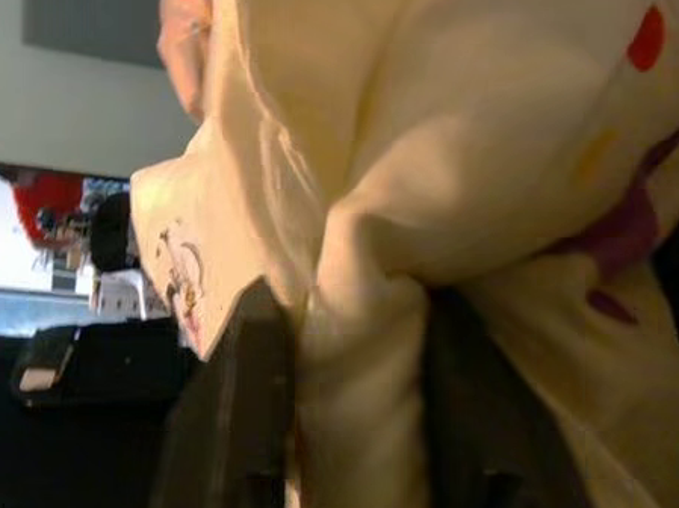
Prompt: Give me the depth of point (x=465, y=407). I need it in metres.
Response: The camera is 0.071 metres from point (x=465, y=407).

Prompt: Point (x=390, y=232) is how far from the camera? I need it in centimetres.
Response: It's 7.5 centimetres away.

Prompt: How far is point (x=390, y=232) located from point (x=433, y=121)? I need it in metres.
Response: Roughly 0.015 metres.

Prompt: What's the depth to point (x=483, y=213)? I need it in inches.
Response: Approximately 2.9 inches.

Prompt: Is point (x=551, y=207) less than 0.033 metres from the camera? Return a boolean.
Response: false

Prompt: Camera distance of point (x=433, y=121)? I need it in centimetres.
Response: Approximately 7.6 centimetres.

